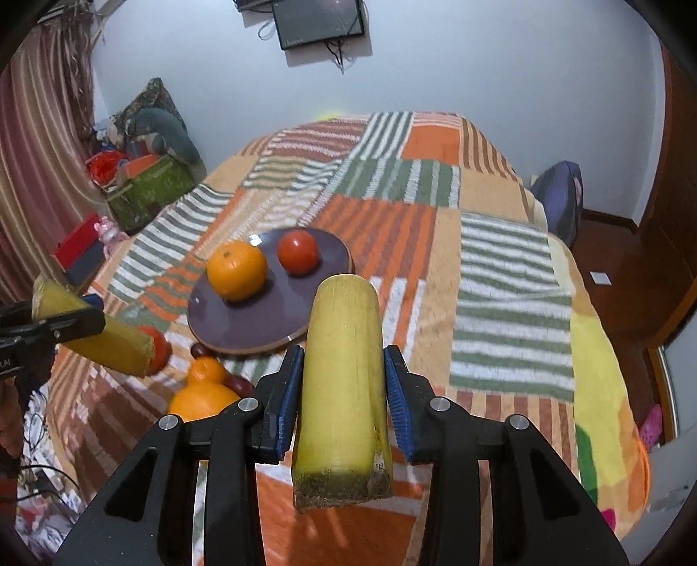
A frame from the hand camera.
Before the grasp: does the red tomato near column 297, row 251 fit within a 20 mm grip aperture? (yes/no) No.
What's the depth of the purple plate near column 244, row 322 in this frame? 26.3 cm.
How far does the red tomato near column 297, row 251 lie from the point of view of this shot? 28.3 cm.
